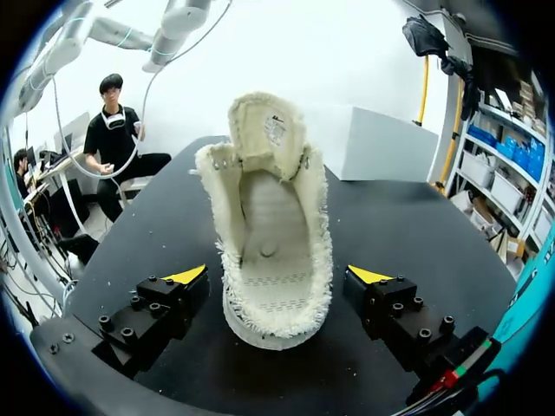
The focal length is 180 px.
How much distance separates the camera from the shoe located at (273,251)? ~16.3 cm
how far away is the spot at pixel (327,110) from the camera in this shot ~35.2 cm
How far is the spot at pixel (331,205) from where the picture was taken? ~25.8 cm
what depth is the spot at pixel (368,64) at ~110.5 cm
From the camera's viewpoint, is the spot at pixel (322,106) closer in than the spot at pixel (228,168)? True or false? false
